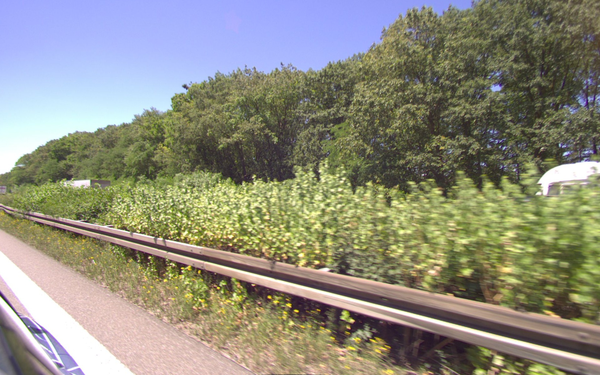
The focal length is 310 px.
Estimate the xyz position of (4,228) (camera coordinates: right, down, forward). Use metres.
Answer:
(-11.04, 1.56, 11.84)

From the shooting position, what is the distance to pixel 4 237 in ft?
33.4

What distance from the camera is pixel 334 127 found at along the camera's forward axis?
4017 centimetres

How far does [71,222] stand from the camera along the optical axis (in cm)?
791

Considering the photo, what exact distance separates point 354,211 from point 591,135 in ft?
78.3

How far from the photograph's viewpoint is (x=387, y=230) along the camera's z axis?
311 centimetres

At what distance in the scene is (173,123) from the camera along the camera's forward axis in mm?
55652

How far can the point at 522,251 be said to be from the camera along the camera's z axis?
215 centimetres

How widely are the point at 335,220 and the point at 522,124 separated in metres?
26.1

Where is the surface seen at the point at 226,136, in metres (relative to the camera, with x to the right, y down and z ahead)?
(-11.59, -8.17, 52.37)

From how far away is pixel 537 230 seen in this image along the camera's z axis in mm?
2049

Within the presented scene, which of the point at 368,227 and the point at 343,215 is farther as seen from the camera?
the point at 343,215

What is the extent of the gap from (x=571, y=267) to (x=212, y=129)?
170ft

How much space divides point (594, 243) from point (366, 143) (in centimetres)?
2910

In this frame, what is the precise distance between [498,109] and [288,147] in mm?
30792

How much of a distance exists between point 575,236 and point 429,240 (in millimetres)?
838

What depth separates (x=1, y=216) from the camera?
1628 centimetres

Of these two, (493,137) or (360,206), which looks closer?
(360,206)

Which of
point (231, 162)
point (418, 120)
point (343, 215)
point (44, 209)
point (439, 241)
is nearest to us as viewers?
point (439, 241)

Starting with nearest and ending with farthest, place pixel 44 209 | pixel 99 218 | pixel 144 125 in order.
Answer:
pixel 99 218, pixel 44 209, pixel 144 125

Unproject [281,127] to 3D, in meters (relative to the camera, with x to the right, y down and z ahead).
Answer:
(-2.57, -10.27, 55.92)

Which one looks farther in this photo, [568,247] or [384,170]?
[384,170]

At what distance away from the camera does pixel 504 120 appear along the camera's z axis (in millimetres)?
22541
